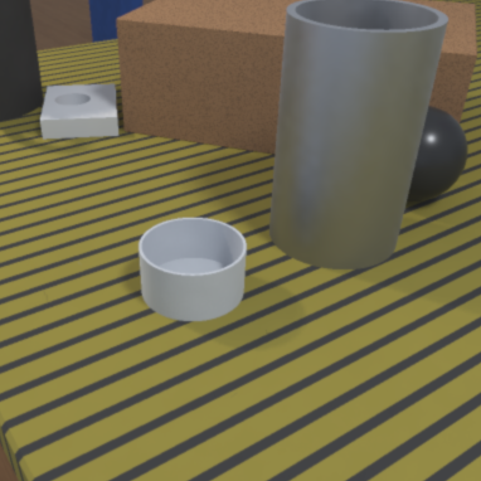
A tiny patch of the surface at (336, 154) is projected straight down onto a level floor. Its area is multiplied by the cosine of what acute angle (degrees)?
approx. 90 deg
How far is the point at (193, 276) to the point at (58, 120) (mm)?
approx. 240 mm
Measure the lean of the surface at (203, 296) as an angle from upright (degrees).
approx. 0 deg
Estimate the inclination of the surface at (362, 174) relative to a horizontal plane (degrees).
approx. 90 deg
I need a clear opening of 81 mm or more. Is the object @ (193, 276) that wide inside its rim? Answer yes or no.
no
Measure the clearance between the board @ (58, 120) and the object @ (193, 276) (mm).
approx. 180 mm
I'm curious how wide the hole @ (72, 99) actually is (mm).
approx. 28 mm
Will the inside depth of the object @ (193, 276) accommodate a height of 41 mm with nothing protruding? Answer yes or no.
no
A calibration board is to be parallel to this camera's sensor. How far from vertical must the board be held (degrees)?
approx. 32 deg
